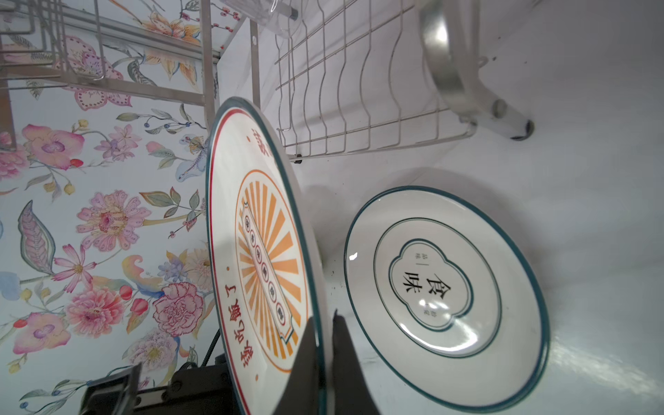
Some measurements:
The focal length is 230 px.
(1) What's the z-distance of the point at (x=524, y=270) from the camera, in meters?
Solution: Approximately 0.170 m.
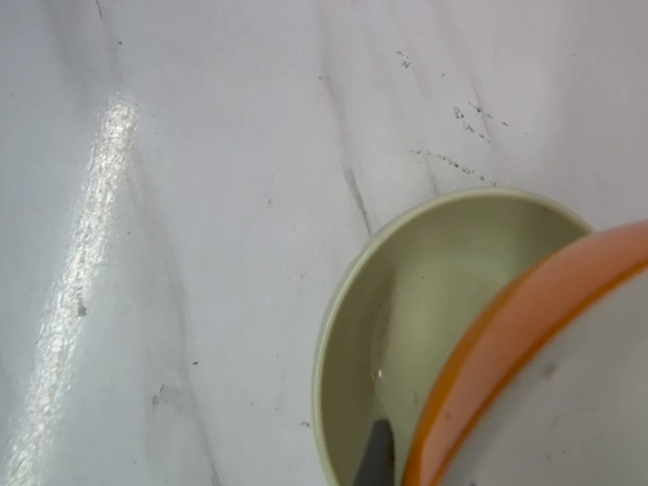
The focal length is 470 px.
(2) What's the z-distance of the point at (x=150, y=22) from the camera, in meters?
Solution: Approximately 0.206 m.
